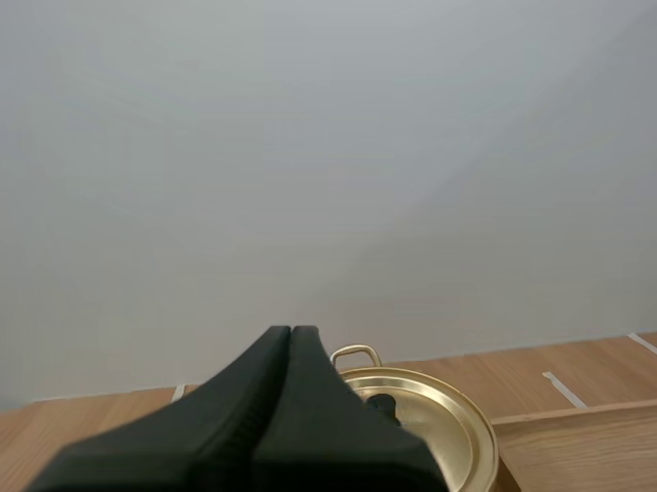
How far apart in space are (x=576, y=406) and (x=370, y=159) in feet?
1.14

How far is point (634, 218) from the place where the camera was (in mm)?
498

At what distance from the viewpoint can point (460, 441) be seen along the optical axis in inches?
11.73

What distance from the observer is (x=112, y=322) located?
465 mm

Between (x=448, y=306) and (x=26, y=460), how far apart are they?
48.3 centimetres

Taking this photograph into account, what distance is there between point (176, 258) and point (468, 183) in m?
0.34

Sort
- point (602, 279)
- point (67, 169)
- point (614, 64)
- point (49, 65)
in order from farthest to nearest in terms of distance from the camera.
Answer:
point (602, 279), point (614, 64), point (67, 169), point (49, 65)

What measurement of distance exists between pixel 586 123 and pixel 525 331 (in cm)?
26.9

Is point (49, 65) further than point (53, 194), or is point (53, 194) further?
point (53, 194)

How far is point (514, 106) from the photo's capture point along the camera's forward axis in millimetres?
441

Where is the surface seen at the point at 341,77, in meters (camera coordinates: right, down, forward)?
(0.006, -0.174, 0.412)

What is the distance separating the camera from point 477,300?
1.667 ft

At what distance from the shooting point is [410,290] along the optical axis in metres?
0.49

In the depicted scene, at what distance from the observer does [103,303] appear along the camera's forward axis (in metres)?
0.46

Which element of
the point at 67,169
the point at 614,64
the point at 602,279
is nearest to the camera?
the point at 67,169

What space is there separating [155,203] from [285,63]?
0.20 m

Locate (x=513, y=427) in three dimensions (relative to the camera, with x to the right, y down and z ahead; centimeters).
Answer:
(16.9, 17.4, 37.6)

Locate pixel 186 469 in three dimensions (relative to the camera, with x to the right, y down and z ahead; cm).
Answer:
(-1.7, 2.6, 4.5)

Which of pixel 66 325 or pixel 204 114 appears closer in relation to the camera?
pixel 204 114

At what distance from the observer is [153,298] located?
462 millimetres

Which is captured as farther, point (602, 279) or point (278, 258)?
point (602, 279)

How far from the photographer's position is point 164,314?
18.46 inches

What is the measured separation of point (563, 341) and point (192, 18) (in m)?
0.59
